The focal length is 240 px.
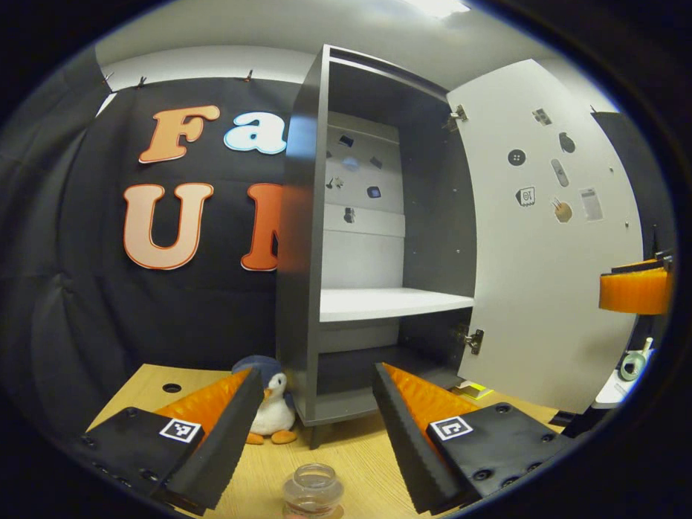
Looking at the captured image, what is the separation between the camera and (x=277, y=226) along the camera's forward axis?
0.699 metres

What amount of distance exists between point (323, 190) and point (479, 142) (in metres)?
0.400

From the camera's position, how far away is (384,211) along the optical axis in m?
0.674

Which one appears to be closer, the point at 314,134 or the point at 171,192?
the point at 314,134

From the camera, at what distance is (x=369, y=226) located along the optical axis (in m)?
0.646

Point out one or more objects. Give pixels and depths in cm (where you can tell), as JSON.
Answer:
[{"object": "plush penguin", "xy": [273, 408], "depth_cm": 34.3}, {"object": "small clear lidless bottle", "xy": [313, 491]}, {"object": "tape roll", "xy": [629, 364]}, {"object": "round coaster", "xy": [331, 515]}, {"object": "grey cabinet", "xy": [361, 237], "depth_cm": 64.4}]

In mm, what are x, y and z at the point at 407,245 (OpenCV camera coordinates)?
(182, -48, 681)

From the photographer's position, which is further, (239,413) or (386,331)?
(386,331)

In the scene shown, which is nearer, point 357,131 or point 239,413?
point 239,413

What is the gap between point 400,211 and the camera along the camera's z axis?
2.303 ft

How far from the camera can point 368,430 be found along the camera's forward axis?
0.395 m

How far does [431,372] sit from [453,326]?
12.7 centimetres

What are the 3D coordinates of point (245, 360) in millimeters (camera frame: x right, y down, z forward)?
(-167, 199, 346)

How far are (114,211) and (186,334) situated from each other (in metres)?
0.545

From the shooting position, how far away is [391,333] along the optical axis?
2.105ft

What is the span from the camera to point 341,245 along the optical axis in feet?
2.040

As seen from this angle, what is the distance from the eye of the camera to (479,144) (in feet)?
1.346

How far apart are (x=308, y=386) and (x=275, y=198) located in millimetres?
614
